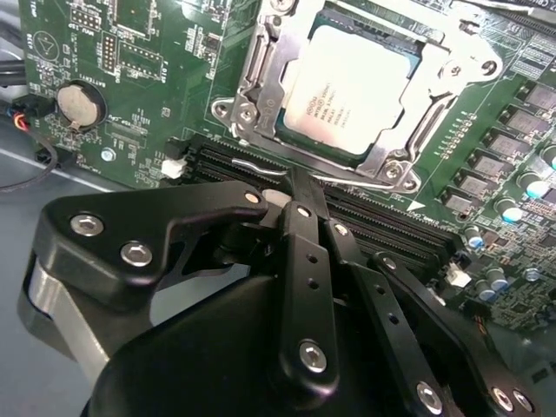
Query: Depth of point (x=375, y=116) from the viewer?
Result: Approximately 14.2 cm.
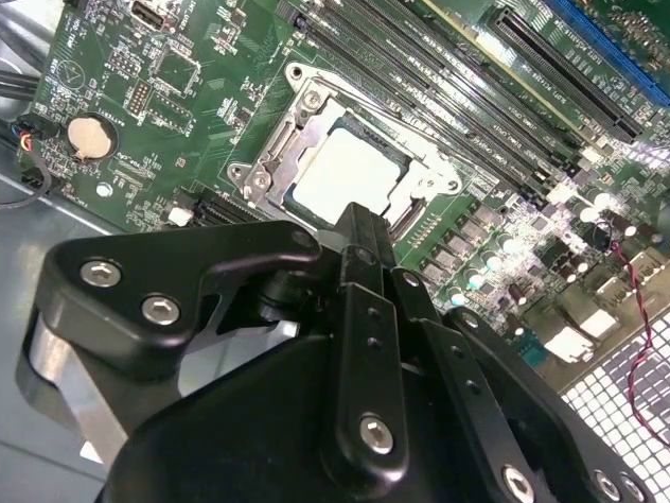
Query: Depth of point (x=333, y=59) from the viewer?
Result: Approximately 18.8 cm.
